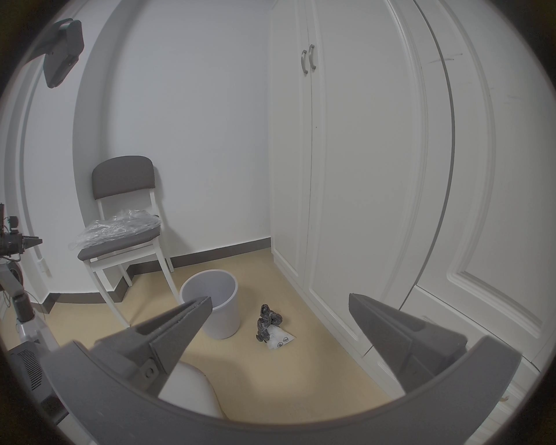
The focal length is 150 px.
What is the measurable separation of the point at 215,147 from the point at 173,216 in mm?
525

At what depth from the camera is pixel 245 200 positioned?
3.430 ft

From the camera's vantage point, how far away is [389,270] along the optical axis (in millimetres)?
295

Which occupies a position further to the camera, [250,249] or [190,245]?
[250,249]

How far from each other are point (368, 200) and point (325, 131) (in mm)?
243

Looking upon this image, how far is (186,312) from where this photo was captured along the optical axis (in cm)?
6.5

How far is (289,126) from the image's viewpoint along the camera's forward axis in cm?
55.8

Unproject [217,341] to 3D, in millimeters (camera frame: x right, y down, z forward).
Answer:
(-258, 502, 509)

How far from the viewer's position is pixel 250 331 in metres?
0.568

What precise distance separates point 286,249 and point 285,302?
0.284m

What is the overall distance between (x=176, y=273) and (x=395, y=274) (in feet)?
3.921

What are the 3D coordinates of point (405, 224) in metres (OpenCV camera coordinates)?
(0.264, 0.002, 0.250)

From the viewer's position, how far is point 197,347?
468mm

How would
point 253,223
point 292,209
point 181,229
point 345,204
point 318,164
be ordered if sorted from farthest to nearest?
point 253,223 > point 181,229 > point 292,209 > point 318,164 > point 345,204

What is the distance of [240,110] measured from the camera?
81.2 cm

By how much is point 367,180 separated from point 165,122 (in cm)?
106.7

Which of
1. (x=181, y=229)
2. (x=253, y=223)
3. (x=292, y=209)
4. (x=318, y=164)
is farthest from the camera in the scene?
(x=253, y=223)

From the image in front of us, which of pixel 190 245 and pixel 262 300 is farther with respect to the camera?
pixel 190 245

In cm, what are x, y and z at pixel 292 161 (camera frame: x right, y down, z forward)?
(6.1, -25.9, 59.0)

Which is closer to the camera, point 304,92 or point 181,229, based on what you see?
point 304,92

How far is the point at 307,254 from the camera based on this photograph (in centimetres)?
60.8

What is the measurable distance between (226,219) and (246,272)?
39.1 centimetres

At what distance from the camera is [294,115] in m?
0.509
